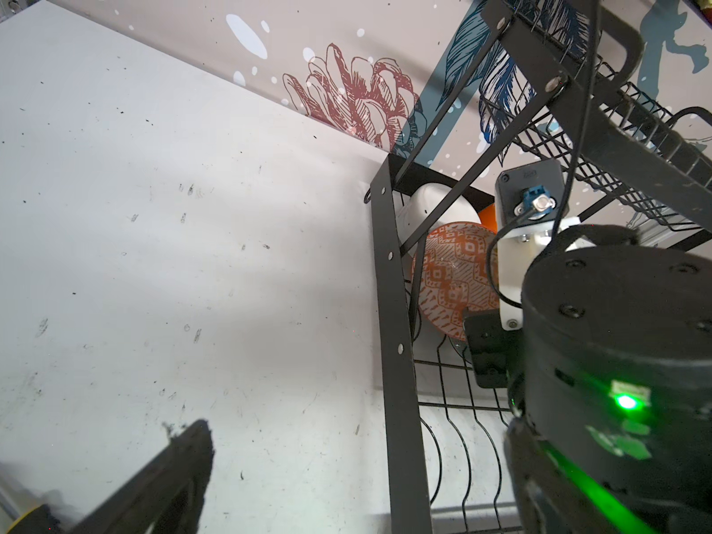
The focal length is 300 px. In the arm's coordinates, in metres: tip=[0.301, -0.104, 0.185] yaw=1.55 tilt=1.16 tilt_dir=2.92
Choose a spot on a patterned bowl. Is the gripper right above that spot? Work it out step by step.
Patterned bowl: pixel (455, 284)
Where the gripper would land: (252, 477)
Gap right in the picture ~ 0.165 m
Gap up in the picture ~ 0.156 m
Picture right, in the arm's axes = (cos(yaw), sin(yaw)) = (cos(1.55), sin(1.55)) = (0.021, 1.000)
Picture up, in the arm's axes = (-sin(yaw), cos(yaw)) = (-1.000, 0.021)
Move = gap right * picture right + gap up * picture up = 0.165 * (0.021, 1.000) + 0.156 * (-1.000, 0.021) = (-0.153, 0.168) m
New position = tip + move = (0.301, -0.104) + (-0.153, 0.168) = (0.148, 0.064) m
Distance to move = sqrt((-0.153)**2 + 0.168**2) = 0.227 m
Lined up (within 0.02 m)? 0.227 >= 0.02, so no
